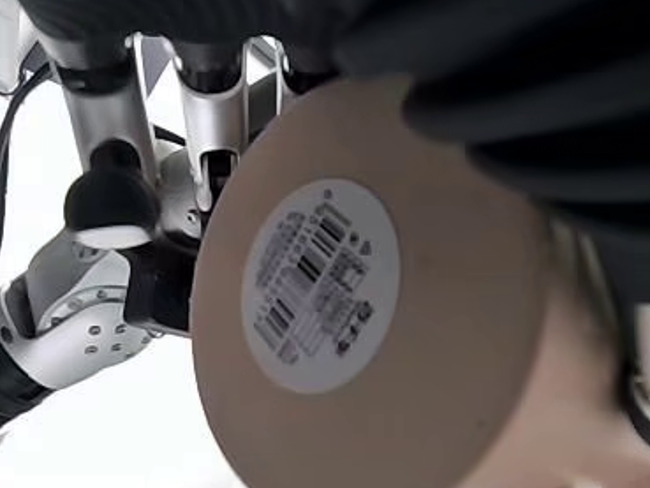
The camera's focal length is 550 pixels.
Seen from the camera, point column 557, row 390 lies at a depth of 7.2 centimetres.
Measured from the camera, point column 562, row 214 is 6.4 centimetres away.
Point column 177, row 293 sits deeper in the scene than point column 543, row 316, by 17.8 centimetres.
